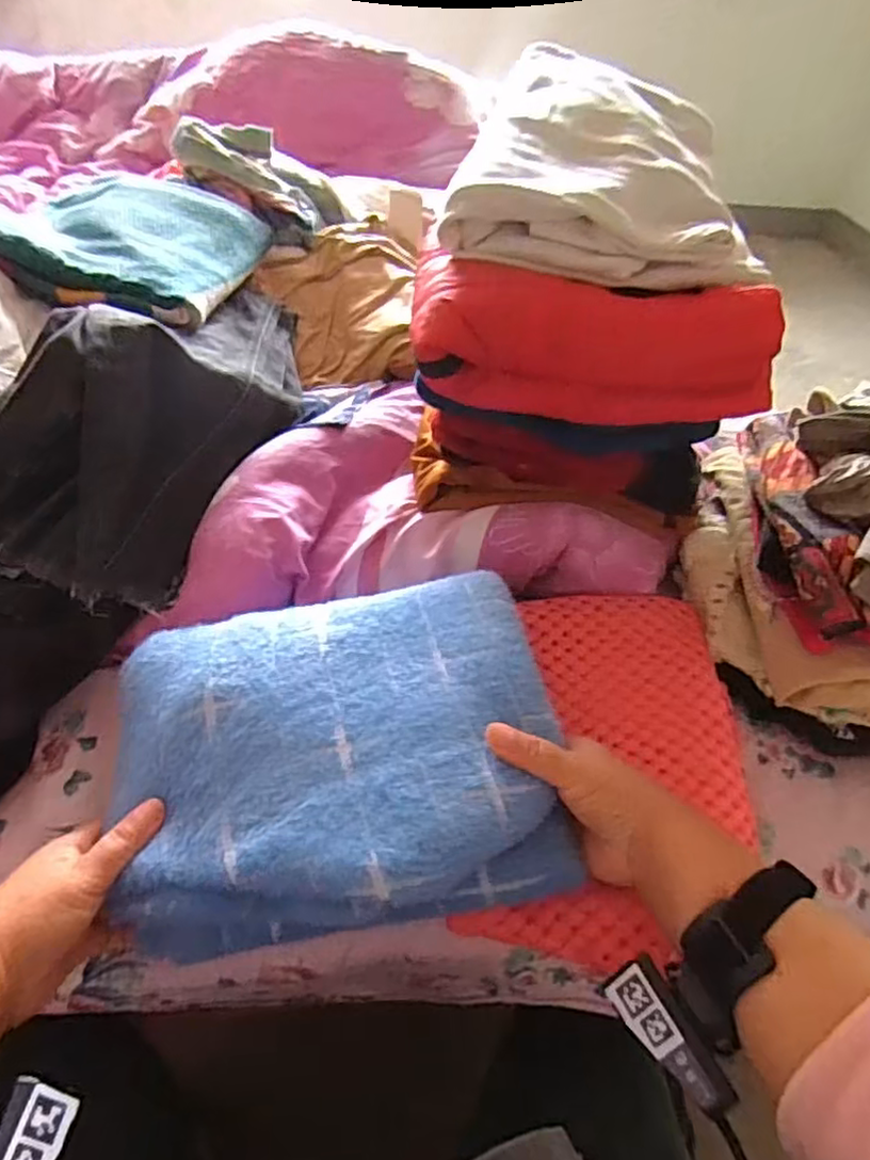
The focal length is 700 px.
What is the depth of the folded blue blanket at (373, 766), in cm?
42.9
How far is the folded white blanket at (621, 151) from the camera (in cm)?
49.8
